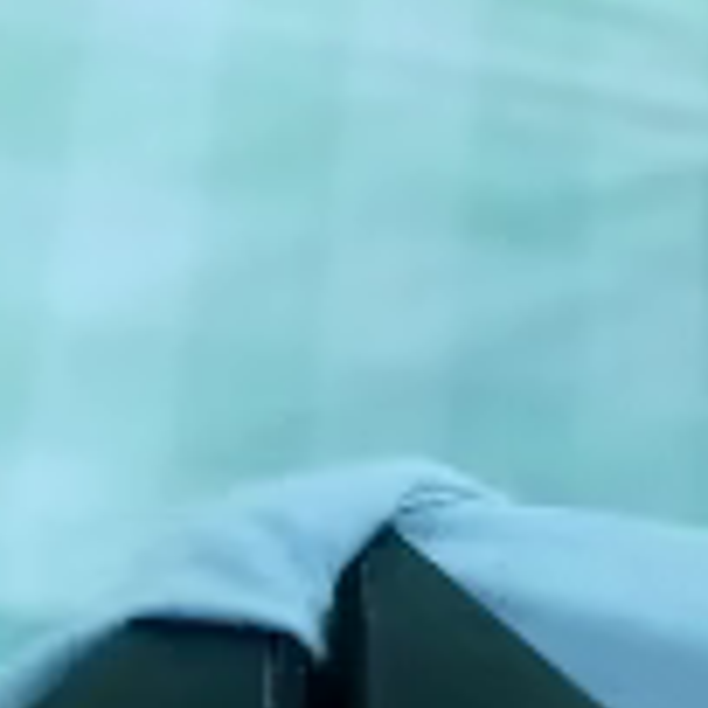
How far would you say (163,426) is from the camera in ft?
1.46

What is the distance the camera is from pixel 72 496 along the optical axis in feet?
1.43

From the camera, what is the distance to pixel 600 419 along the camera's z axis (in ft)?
1.56

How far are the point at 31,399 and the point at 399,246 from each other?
11.2 cm

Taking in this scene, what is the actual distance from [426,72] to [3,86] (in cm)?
12.2

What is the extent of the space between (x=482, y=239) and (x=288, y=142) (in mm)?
62

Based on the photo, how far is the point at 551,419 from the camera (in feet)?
1.55

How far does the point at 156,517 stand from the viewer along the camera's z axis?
0.44 m

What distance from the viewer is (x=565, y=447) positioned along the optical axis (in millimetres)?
471

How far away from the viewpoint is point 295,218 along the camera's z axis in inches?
18.40

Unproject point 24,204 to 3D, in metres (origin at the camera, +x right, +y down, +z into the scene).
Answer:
(-0.089, -0.040, 0.449)

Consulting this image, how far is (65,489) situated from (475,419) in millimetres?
114

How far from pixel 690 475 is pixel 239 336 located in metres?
0.14

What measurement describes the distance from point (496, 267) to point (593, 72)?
7.1 centimetres

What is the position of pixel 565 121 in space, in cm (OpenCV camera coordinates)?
(6.3, -6.9, 49.5)

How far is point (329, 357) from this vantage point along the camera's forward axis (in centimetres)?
46.1

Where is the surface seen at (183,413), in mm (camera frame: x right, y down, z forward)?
(-46, 16, 447)

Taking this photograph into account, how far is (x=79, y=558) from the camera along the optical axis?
0.43 meters
